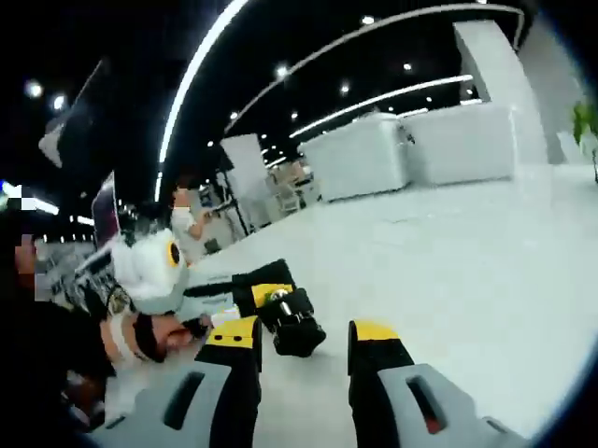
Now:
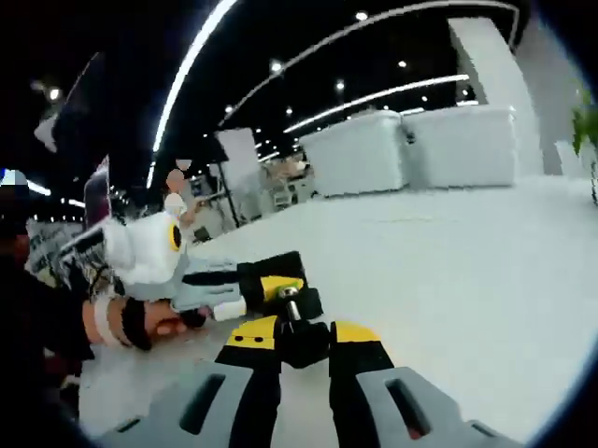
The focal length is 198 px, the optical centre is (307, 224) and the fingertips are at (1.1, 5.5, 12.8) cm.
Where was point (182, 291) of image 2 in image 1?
[184, 304]
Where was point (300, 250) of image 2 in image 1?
[289, 258]
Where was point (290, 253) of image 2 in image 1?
[276, 262]
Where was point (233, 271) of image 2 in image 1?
[228, 282]
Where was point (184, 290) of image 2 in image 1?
[185, 303]
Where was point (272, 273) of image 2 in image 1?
[261, 282]
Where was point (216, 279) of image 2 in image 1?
[214, 290]
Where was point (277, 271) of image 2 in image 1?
[266, 279]
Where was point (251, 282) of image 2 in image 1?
[243, 291]
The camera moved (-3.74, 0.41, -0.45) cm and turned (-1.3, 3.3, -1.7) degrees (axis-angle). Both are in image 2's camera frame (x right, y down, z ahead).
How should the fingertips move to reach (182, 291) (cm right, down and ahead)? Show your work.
Same point in image 1: (184, 304)
Lens distortion: too large to triangulate
Depth ≈ 14.7 cm
Right of the camera ≈ -11.5 cm
Down from the camera ≈ 6.2 cm
From the fingertips = (right, down, depth) - fingertips = (-11.5, 6.2, 14.7) - (1.1, 5.5, 12.8) = (-12.6, 0.7, 1.9) cm
Between the fingers? no
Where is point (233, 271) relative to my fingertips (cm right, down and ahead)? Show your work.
Same point in image 1: (228, 282)
Lens distortion: too large to triangulate
Depth ≈ 19.7 cm
Right of the camera ≈ -8.0 cm
Down from the camera ≈ 5.0 cm
From the fingertips = (right, down, depth) - fingertips = (-8.0, 5.0, 19.7) - (1.1, 5.5, 12.8) = (-9.1, -0.5, 6.9) cm
Between the fingers? no
